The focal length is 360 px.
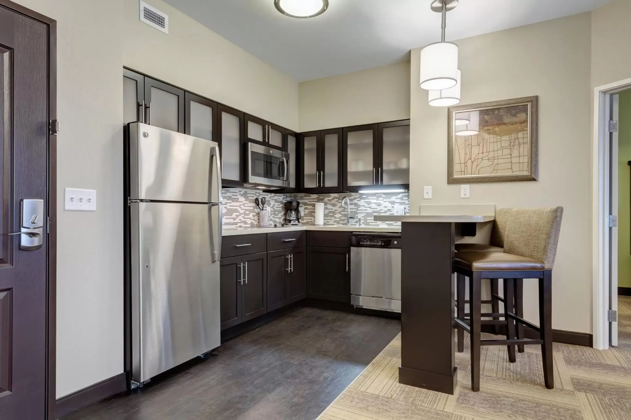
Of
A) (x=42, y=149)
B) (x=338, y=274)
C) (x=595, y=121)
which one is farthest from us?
(x=338, y=274)

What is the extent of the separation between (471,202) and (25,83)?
319cm

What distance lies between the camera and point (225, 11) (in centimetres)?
291

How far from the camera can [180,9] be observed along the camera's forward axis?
9.53 feet

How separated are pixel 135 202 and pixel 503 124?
9.67 ft

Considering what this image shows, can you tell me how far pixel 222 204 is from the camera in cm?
266

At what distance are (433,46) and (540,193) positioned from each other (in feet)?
5.15

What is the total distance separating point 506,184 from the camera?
307 centimetres

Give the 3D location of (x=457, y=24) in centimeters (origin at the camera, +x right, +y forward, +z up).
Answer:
(120, 302, 158)

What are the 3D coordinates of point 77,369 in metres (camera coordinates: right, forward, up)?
(-1.25, 1.87, -0.84)

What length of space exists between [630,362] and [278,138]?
142 inches

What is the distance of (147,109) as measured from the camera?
254cm

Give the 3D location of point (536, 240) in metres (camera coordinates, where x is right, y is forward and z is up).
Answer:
(1.34, 2.16, -0.19)

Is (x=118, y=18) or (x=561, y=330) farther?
(x=561, y=330)

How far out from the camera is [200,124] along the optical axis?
3070 mm

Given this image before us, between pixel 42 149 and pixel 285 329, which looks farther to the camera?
pixel 285 329

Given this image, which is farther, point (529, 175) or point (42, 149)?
point (529, 175)

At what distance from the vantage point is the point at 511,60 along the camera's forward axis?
307 centimetres

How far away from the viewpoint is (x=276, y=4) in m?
2.42

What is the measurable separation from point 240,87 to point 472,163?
2.36 meters

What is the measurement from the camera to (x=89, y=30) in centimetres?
195

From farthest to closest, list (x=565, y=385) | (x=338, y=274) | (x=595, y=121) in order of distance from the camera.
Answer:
(x=338, y=274) → (x=595, y=121) → (x=565, y=385)

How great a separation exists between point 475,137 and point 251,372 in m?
2.66
